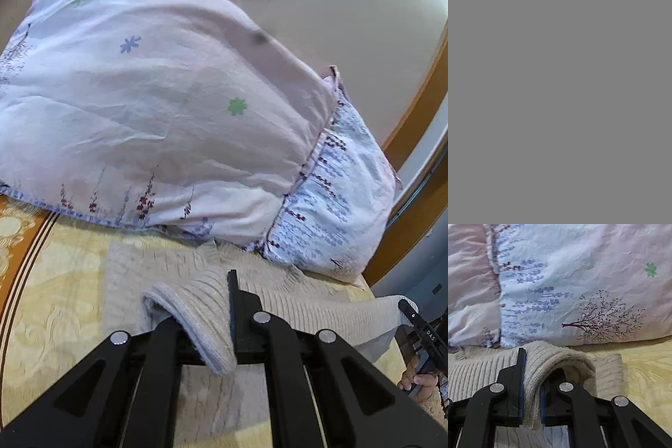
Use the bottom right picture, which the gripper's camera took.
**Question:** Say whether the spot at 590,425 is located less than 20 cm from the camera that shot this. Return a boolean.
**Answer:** True

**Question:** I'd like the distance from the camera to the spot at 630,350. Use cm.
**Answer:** 30.6 cm

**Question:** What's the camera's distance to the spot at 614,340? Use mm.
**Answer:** 313 mm

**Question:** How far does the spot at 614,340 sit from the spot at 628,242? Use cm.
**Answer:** 17.1 cm

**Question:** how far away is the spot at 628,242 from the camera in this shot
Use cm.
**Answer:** 24.4 cm

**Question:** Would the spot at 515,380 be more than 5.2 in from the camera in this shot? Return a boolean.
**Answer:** False

